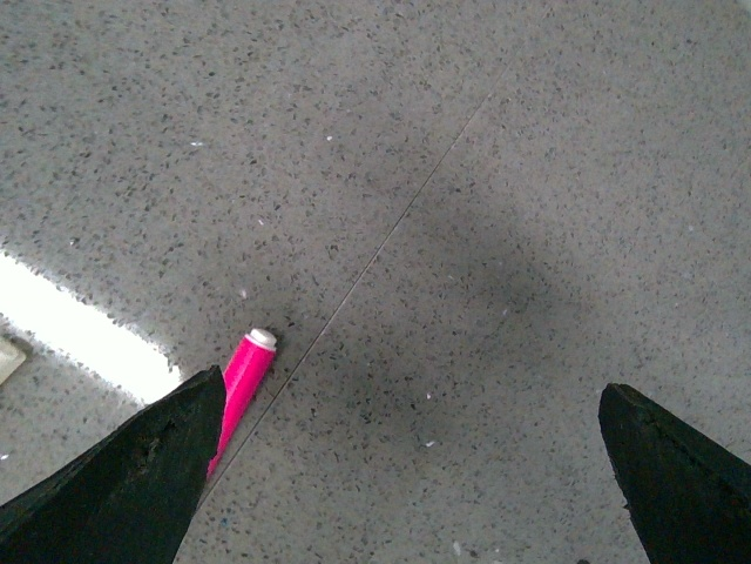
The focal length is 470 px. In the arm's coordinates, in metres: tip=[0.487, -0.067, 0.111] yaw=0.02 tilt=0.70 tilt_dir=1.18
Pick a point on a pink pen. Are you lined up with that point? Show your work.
Pink pen: at (249, 364)
Going straight down, the gripper lands at: (302, 361)
Offset right in the picture ≈ -0.025 m
Offset up in the picture ≈ -0.001 m
Picture right, in the arm's axes = (cos(yaw), sin(yaw)) = (cos(0.02), sin(0.02)) = (1.000, 0.020)
Picture up, in the arm's axes = (-sin(yaw), cos(yaw)) = (-0.020, 1.000)
Move = offset right × picture right + offset up × picture up = -0.025 × (1.000, 0.020) + (-0.001) × (-0.020, 1.000) = (-0.025, -0.002) m
Target = tip + move = (0.487, -0.067) + (-0.025, -0.002) = (0.462, -0.069) m
Length of the move = √((-0.025)² + (-0.002)²) = 0.025 m
Lined up (within 0.02 m)? 0.025 ≥ 0.02, so no
